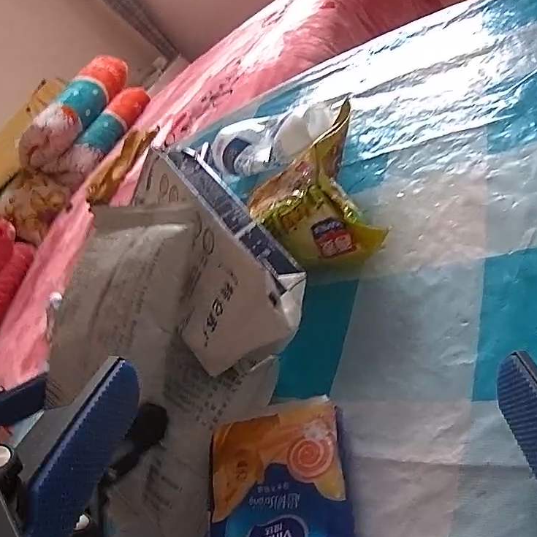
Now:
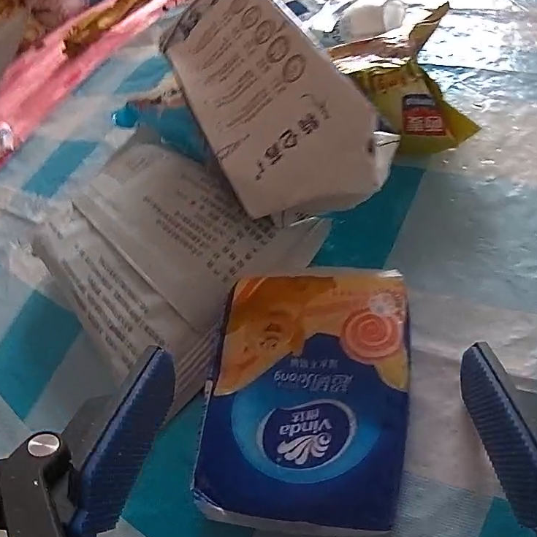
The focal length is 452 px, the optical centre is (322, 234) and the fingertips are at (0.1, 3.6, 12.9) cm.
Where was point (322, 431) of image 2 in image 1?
out of view
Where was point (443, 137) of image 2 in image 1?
[355, 252]
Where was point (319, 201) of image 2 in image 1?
[255, 352]
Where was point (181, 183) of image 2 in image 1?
[169, 350]
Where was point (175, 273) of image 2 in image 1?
[174, 431]
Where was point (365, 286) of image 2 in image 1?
[302, 417]
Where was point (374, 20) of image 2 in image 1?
[300, 134]
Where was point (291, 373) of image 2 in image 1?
[259, 498]
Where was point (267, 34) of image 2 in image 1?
[186, 211]
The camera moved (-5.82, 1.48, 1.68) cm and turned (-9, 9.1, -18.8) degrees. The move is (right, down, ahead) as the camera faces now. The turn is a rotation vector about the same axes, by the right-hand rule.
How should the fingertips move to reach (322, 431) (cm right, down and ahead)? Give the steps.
In image 1: out of view, so can't triangulate
Depth ≈ 10.9 cm
Right of the camera ≈ 0.0 cm
Down from the camera ≈ 5.1 cm
From the fingertips = (right, down, depth) - fingertips = (0.0, 5.1, 10.9) - (0.1, 3.6, 12.9) = (-0.1, 1.5, -2.0) cm
Between the fingers? yes
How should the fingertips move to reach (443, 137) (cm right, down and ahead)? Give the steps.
In image 1: (355, 252)
Lens distortion: small
Corrected for the turn = (355, 252) rotated by (9, -9.1, 18.8) degrees = (288, 180)
Shift in x = 288 - 443 = -155 px
Pixels from centre = 288 - 322 = -34 px
Depth = (focal length · move right - pixels from centre · move ahead) / shift = (452 · (-5.82) - (-34) · 1.68) / (-155) = (-2630.64 - (-57.12)) / (-155) = -2573.52 / (-155) = 16.6 cm
Right of the camera ≈ 4.6 cm
Down from the camera ≈ -3.7 cm
From the fingertips = (right, down, depth) - fingertips = (4.6, -3.7, 16.6) - (0.1, 3.6, 12.9) = (4.5, -7.3, 3.7) cm
Between the fingers? no
